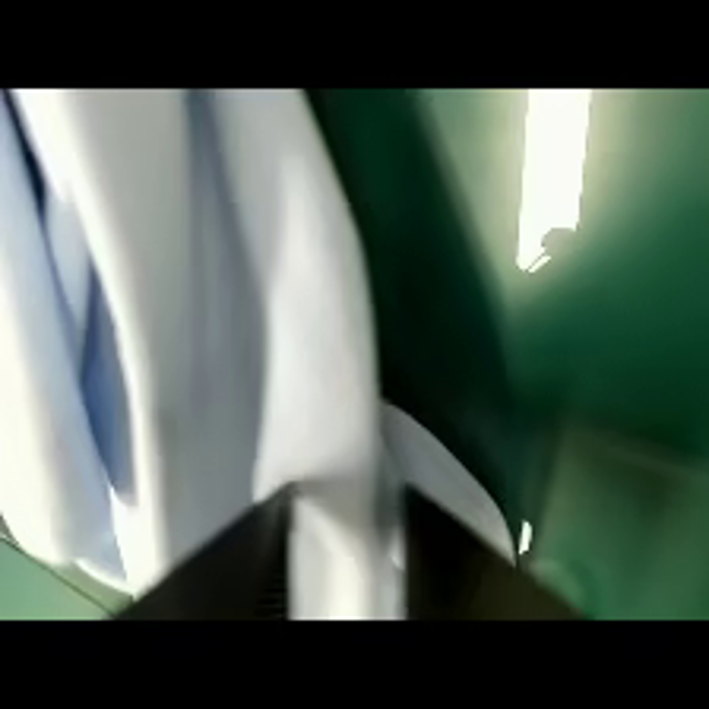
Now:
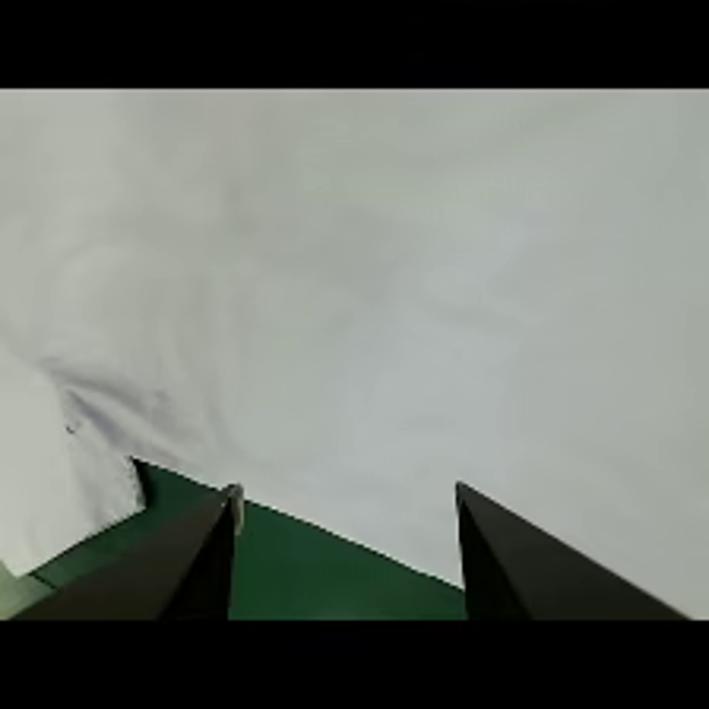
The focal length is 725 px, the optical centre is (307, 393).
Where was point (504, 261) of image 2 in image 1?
out of view
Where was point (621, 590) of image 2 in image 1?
on the gripper
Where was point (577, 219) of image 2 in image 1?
out of view
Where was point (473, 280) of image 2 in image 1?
out of view
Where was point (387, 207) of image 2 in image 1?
out of view
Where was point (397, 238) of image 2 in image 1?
out of view
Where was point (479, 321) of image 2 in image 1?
out of view
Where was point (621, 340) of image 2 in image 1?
out of view
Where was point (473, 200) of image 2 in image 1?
out of view
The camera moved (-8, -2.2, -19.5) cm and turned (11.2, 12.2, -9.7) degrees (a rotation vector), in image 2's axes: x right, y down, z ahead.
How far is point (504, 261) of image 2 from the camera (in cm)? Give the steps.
In image 1: out of view, so can't triangulate
Estimated depth ~ 32.2 cm
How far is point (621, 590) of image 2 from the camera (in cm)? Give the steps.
In image 1: it moves with the camera, so can't triangulate
Estimated depth ~ 11.1 cm
